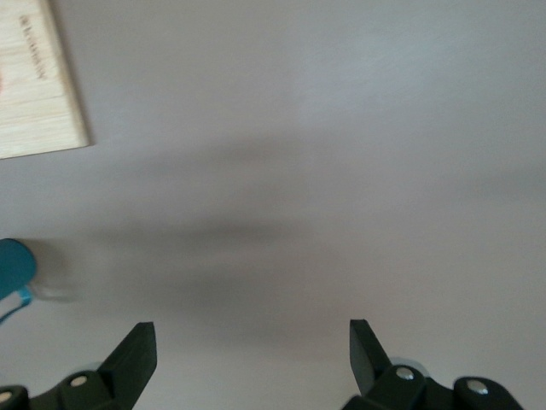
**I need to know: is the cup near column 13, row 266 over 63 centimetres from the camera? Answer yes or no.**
No.

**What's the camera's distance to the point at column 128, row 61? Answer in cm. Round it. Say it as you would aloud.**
Thirty-nine centimetres.

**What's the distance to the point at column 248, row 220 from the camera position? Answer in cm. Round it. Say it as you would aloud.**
Forty-four centimetres.

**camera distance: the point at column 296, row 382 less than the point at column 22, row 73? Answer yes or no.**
No.

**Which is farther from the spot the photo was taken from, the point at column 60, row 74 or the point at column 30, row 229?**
The point at column 30, row 229.

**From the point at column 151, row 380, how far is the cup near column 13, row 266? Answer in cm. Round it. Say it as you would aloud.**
Twenty-seven centimetres.

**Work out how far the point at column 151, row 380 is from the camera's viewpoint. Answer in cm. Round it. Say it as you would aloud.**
Fifty-three centimetres.

